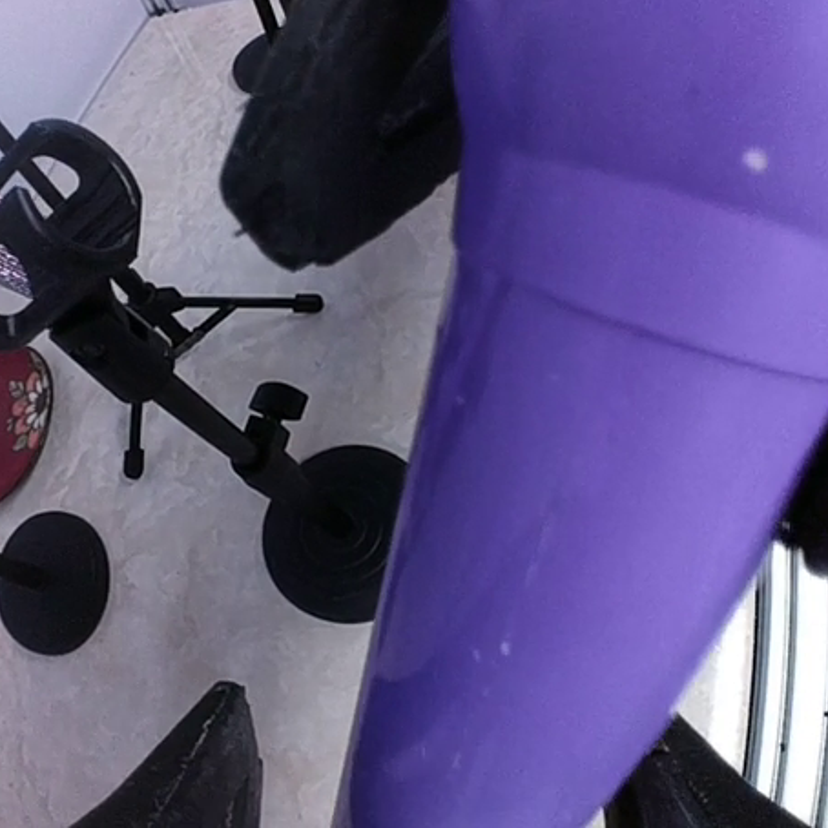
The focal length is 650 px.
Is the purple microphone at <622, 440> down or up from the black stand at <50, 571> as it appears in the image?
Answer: Up
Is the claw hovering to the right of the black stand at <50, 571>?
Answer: Yes
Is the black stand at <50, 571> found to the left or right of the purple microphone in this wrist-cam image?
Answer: Left
